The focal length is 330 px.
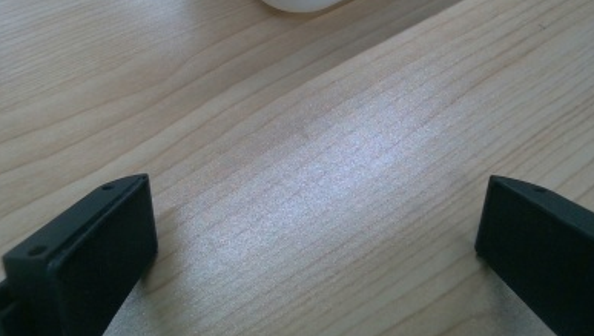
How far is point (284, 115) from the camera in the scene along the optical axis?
0.12 meters

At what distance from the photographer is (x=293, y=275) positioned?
94 millimetres

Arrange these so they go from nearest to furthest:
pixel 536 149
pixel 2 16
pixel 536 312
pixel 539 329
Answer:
pixel 536 312 < pixel 539 329 < pixel 536 149 < pixel 2 16

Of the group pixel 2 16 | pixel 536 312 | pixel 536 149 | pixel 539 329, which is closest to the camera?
pixel 536 312

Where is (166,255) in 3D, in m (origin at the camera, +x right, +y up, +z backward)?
(-0.038, -0.025, -0.096)

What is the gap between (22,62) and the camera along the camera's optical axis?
12.5 cm

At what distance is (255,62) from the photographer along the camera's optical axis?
0.419ft

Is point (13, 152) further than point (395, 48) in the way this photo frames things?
No

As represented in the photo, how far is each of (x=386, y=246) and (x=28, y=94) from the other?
136mm

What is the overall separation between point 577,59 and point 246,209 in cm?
13.9

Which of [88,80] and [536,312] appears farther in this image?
[88,80]

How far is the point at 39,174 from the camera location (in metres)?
0.10

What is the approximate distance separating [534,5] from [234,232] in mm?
156

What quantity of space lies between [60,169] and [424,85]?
130 mm

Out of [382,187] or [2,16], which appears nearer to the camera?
[382,187]

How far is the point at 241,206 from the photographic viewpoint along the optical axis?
0.10 meters

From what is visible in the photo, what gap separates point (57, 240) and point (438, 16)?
152mm

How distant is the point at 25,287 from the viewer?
0.05 meters

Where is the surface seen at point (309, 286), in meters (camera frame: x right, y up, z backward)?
(0.003, -0.033, -0.093)

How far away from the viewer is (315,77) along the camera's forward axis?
12.5cm

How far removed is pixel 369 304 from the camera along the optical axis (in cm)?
9.1

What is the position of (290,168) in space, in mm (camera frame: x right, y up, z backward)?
(-2, 0, -108)

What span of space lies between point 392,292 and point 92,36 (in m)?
0.15
